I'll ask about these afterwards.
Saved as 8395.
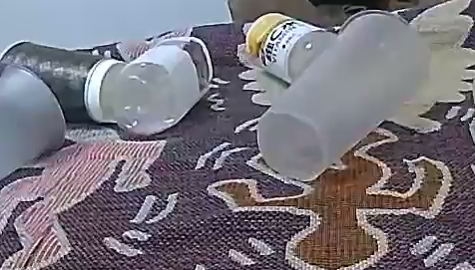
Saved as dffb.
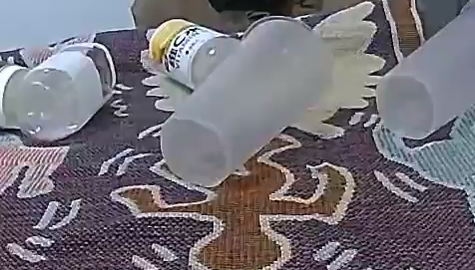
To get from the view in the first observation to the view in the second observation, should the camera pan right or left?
right

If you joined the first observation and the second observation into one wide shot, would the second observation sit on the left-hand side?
no

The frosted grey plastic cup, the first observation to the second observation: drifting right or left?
left

